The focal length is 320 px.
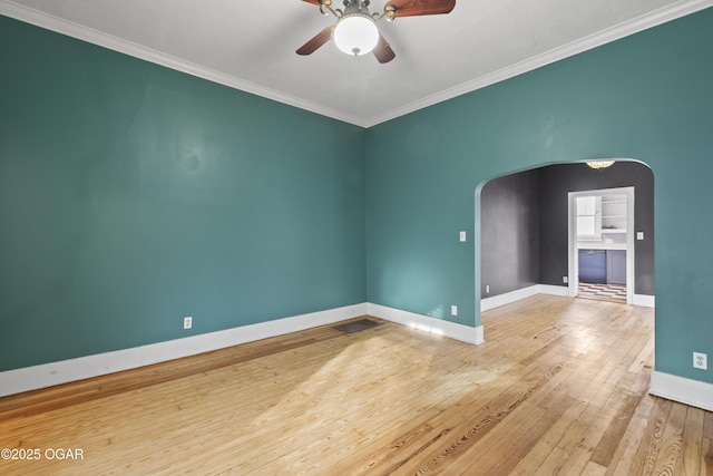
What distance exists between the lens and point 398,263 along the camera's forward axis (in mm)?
4641

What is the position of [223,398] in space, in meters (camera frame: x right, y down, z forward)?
(-1.07, 1.29, 2.54)

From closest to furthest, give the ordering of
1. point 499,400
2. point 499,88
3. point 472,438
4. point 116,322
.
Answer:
point 472,438
point 499,400
point 116,322
point 499,88

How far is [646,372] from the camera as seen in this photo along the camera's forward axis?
2939 millimetres

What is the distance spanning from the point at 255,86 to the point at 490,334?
4319mm

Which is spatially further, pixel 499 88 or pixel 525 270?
pixel 525 270

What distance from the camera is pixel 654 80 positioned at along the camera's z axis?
8.50 feet

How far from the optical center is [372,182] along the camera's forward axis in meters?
5.03

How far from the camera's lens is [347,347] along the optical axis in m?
3.66

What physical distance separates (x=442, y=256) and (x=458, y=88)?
209 centimetres

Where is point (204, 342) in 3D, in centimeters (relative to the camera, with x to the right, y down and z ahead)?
(-167, 115, 347)

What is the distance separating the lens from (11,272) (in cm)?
256

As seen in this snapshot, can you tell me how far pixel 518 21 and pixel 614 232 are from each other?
739cm

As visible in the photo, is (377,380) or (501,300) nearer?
(377,380)

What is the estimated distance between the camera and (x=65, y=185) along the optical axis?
2.78 metres

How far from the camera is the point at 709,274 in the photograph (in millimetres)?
2361

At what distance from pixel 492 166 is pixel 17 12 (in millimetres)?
4553

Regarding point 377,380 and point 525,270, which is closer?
point 377,380

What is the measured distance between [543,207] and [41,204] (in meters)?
8.02

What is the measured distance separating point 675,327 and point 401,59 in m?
3.34

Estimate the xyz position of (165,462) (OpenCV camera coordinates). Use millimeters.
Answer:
(-1101, 1290, 1817)

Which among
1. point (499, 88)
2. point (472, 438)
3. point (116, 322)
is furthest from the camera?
point (499, 88)

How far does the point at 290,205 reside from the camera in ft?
13.8
